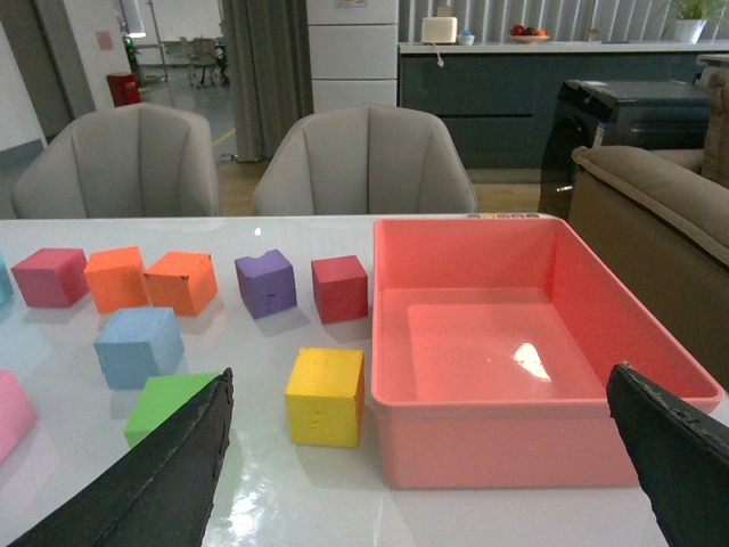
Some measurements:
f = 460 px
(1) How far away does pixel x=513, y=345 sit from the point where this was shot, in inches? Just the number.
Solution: 20.5
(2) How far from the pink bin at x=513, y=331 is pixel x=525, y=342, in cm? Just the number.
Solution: 2.4
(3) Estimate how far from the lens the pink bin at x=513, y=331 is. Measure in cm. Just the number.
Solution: 54.4
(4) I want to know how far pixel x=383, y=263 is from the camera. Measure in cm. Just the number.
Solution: 58.6
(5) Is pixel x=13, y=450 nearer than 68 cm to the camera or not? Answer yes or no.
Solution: Yes.
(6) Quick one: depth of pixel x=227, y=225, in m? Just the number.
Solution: 0.843
